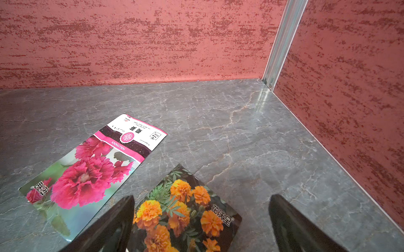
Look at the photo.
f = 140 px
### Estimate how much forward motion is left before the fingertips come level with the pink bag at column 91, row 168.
around 9.7 cm

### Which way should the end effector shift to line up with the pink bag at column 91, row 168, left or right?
left

